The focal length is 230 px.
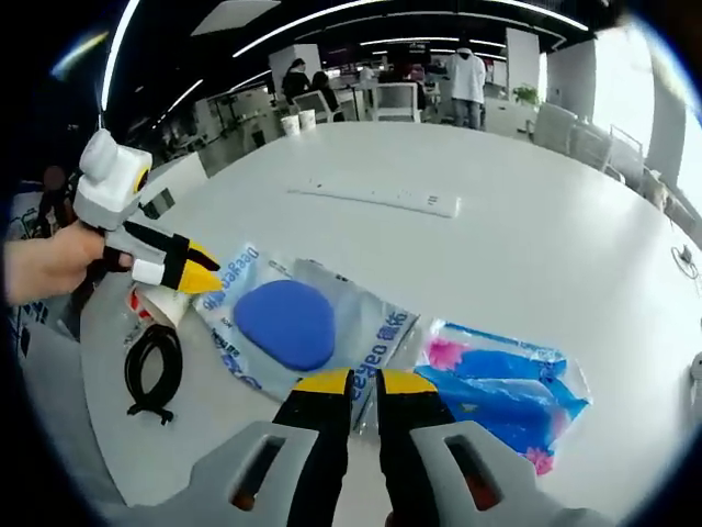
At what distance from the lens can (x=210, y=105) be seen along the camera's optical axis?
3097mm

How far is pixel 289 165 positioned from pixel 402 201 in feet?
1.111

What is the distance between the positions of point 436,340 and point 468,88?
2.565 meters

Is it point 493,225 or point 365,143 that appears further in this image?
point 365,143

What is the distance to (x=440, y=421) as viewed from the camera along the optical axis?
0.214 feet

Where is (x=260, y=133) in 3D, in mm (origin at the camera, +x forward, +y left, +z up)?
(3516, 1905, 2514)

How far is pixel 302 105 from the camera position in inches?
87.99

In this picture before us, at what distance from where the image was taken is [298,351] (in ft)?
0.553

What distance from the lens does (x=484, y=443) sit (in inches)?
1.87

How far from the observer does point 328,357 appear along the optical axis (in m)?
0.164

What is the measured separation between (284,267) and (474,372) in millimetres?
201

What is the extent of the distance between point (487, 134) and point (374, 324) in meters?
0.756

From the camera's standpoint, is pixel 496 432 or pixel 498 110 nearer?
pixel 496 432

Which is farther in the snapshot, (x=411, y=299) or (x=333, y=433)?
(x=411, y=299)

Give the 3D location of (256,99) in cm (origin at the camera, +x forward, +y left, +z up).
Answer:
(353.2, 222.3, 352.6)

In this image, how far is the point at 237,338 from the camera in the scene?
0.610 feet

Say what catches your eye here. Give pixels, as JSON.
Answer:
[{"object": "coiled black cable", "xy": [154, 368]}]

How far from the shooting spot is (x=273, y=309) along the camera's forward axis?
7.82 inches
